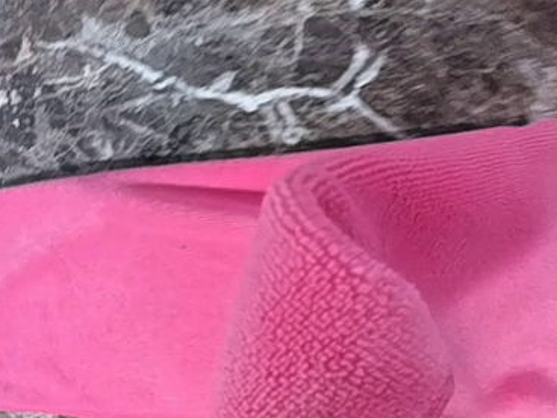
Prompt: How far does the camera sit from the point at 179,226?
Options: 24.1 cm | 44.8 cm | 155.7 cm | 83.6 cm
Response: 24.1 cm

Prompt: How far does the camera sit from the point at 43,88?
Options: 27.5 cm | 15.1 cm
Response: 27.5 cm

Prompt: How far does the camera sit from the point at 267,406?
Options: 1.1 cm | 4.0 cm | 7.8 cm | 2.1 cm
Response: 7.8 cm

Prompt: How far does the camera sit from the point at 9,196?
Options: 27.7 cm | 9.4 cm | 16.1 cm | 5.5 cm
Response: 27.7 cm

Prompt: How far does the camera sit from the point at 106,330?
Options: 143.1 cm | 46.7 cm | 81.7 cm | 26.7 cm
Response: 26.7 cm

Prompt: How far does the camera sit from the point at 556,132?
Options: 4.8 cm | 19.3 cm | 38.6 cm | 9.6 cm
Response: 19.3 cm

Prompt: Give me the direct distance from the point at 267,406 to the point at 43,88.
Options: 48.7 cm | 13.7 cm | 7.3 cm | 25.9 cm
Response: 25.9 cm

